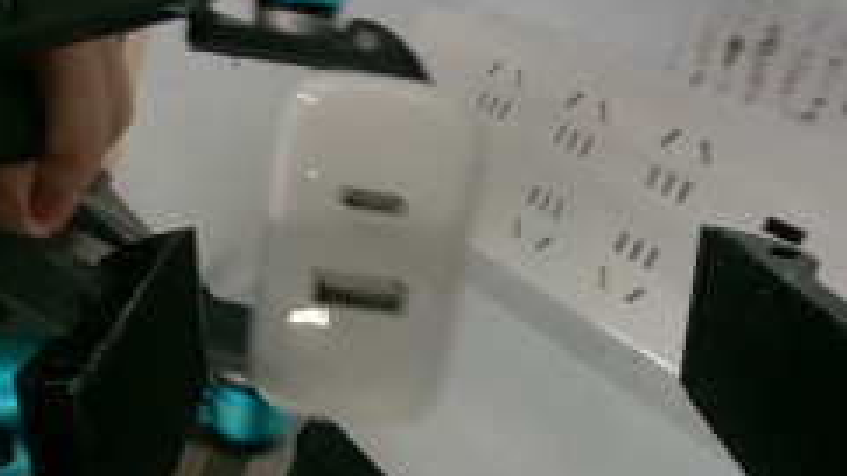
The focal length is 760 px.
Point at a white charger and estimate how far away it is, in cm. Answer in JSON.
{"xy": [379, 138], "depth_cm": 12.3}
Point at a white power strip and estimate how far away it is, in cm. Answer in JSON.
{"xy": [631, 159], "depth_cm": 26.9}
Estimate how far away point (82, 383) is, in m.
0.069
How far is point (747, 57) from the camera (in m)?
0.271
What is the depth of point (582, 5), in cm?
32.1
